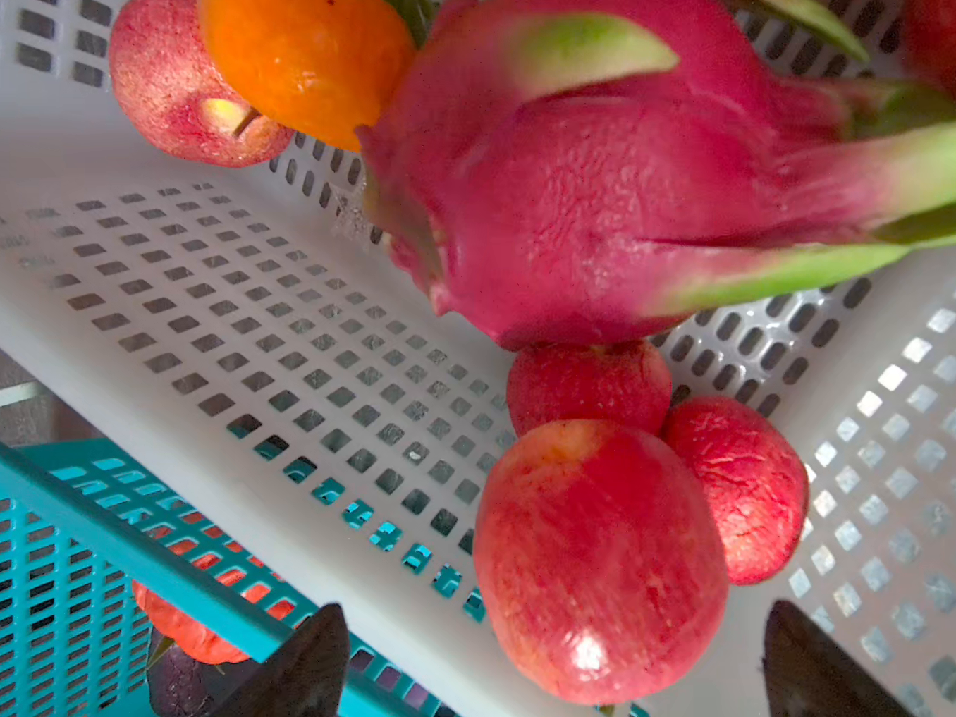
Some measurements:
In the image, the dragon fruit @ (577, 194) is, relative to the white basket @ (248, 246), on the right.
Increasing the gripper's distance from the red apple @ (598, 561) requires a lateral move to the left.
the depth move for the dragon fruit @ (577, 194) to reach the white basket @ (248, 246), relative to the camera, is farther
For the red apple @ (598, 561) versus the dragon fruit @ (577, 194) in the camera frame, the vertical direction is down.
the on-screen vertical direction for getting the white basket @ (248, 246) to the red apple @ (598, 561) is down
